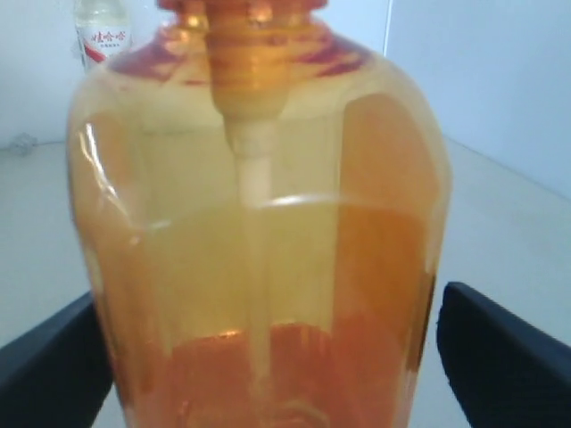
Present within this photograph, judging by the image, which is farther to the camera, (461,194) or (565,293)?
(461,194)

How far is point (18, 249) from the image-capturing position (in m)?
0.390

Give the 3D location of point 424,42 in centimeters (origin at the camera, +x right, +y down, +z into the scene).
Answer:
(20.3, -22.1, 64.0)

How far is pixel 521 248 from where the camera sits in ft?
1.327

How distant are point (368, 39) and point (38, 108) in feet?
1.599

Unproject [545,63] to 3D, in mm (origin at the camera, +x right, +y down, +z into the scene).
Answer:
(280, -140, 475)

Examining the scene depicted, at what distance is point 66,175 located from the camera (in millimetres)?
516

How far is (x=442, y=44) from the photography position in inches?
23.94

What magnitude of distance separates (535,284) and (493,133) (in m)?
0.259

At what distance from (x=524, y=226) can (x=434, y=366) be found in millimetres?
226

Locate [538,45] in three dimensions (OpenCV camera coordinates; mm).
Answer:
(274, -160, 478)

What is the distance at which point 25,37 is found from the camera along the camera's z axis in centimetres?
53.6

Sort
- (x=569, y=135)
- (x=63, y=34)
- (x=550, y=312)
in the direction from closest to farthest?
1. (x=550, y=312)
2. (x=569, y=135)
3. (x=63, y=34)

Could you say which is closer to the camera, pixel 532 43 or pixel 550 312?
pixel 550 312

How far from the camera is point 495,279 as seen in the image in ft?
1.190

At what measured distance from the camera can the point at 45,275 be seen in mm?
358

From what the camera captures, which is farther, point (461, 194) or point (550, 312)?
point (461, 194)

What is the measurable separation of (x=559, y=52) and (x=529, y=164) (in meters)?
0.129

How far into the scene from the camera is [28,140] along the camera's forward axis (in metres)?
0.595

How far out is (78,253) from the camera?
386 millimetres

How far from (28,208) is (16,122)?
0.189 m

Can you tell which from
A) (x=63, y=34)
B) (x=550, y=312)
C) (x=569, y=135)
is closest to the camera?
(x=550, y=312)

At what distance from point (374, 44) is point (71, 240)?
21.03 inches
